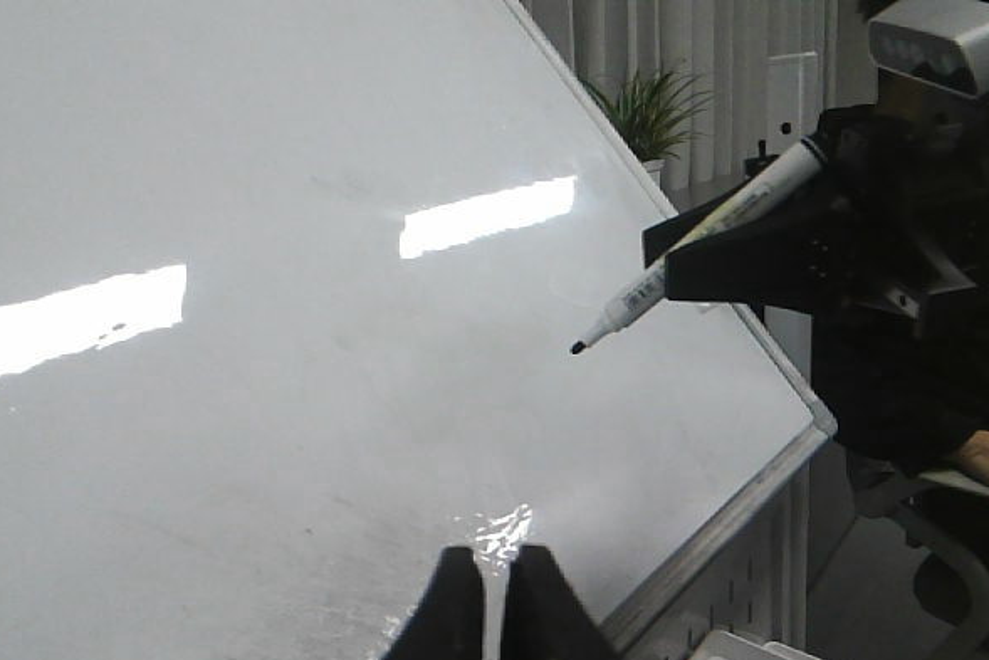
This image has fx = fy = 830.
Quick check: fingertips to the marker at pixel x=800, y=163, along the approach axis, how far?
10.1 inches
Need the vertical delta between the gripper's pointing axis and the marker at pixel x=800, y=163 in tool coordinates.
1.2 inches up
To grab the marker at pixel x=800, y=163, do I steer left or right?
Right
